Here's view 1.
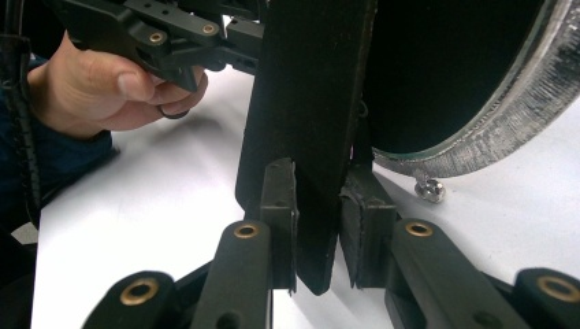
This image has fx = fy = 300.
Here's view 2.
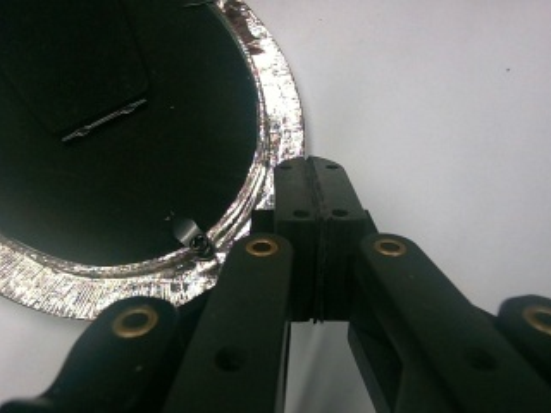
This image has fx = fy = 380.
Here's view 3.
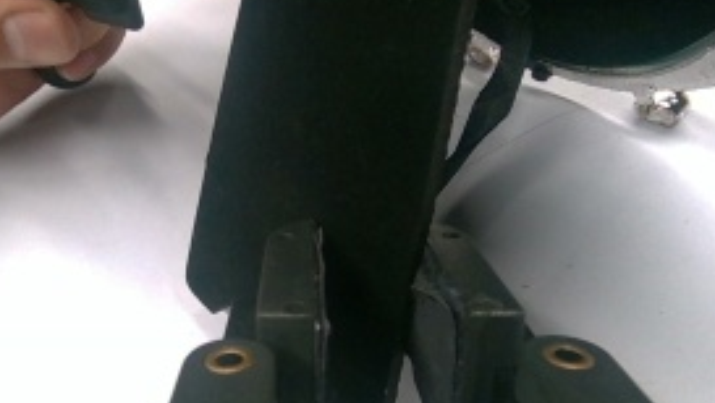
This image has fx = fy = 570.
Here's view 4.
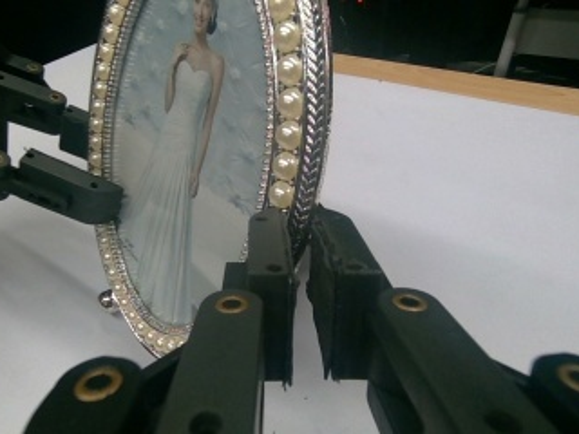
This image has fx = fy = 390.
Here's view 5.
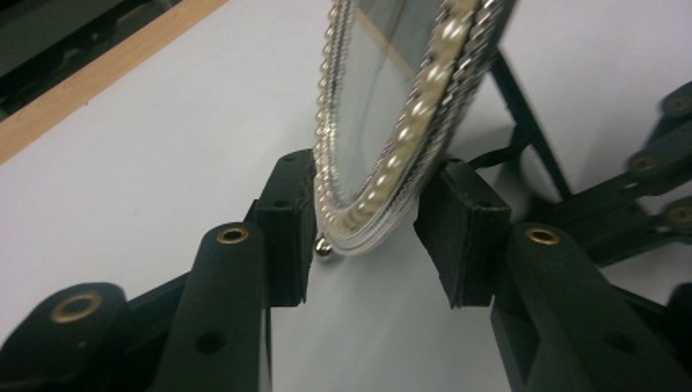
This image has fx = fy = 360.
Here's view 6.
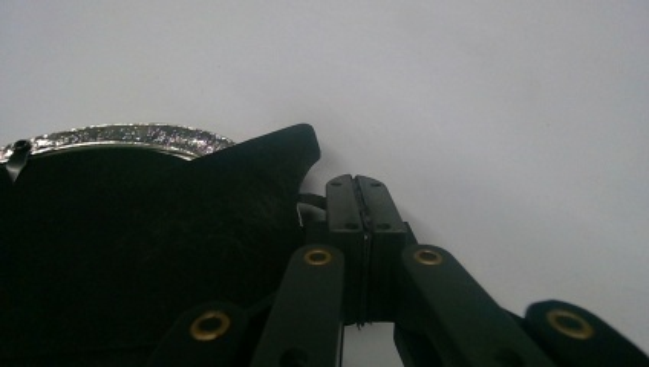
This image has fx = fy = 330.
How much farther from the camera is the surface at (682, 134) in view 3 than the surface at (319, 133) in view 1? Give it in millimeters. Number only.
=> 71
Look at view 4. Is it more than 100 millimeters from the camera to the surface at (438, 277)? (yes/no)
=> yes
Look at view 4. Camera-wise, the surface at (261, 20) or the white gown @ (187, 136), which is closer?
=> surface at (261, 20)
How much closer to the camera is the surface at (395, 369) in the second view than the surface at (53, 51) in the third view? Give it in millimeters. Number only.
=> 80
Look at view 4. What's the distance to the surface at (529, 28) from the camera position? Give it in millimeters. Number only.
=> 1437
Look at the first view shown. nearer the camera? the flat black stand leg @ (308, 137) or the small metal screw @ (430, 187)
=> flat black stand leg
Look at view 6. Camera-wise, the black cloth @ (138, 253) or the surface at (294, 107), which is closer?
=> black cloth @ (138, 253)
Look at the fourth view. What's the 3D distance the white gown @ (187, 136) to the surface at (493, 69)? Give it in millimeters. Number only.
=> 1670
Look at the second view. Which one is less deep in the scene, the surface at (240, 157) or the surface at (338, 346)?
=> surface at (338, 346)
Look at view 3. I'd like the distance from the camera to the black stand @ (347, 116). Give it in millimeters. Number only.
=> 94
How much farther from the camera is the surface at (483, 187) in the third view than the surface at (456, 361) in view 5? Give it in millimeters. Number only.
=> 27
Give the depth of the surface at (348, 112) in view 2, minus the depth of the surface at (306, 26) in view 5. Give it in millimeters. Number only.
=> -170
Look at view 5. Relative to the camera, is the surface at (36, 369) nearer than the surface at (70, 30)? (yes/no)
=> yes
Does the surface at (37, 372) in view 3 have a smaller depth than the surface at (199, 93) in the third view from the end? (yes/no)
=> no
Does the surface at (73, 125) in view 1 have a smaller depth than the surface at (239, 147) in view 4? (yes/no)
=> no
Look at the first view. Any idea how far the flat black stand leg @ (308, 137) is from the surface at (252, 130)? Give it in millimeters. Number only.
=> 41
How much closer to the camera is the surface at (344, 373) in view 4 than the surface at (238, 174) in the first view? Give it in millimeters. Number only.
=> 65
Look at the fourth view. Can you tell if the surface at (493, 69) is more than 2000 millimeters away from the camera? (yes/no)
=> no
